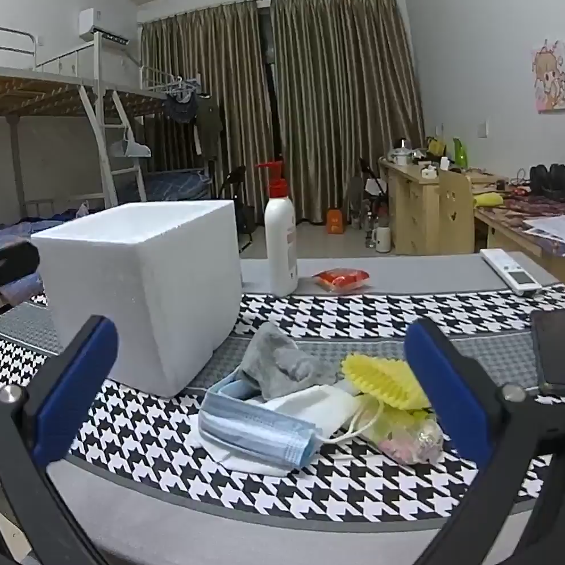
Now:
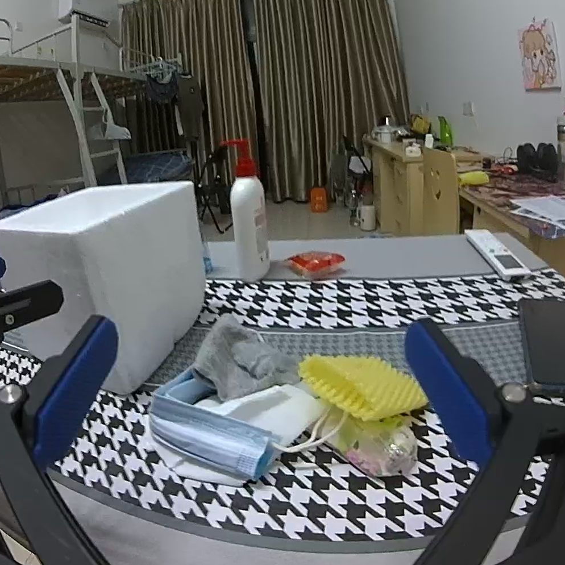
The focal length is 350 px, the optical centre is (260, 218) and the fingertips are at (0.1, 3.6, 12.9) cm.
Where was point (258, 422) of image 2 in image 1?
[303, 416]
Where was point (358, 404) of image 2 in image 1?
[394, 395]
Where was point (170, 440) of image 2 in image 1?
[220, 435]
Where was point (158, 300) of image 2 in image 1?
[201, 310]
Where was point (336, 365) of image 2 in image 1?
[375, 362]
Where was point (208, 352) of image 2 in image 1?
[254, 355]
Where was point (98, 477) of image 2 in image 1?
[146, 472]
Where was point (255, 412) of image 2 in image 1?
[298, 408]
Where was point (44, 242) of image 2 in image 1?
[99, 251]
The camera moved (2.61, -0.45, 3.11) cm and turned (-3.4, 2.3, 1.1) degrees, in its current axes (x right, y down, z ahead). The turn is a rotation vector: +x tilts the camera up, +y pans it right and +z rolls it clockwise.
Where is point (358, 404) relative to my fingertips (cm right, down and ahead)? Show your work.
In image 1: (394, 395)
Lens distortion: too large to triangulate
Depth ≈ 17.5 cm
Right of the camera ≈ 5.6 cm
Down from the camera ≈ 10.7 cm
From the fingertips = (right, down, depth) − fingertips = (5.6, 10.7, 17.5) − (0.1, 3.6, 12.9) = (5.5, 7.1, 4.6) cm
Between the fingers? no
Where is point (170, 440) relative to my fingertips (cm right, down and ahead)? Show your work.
In image 1: (220, 435)
Lens distortion: too large to triangulate
Depth ≈ 20.1 cm
Right of the camera ≈ -6.3 cm
Down from the camera ≈ 15.4 cm
From the fingertips = (right, down, depth) − fingertips = (-6.3, 15.4, 20.1) − (0.1, 3.6, 12.9) = (-6.4, 11.8, 7.2) cm
Between the fingers? no
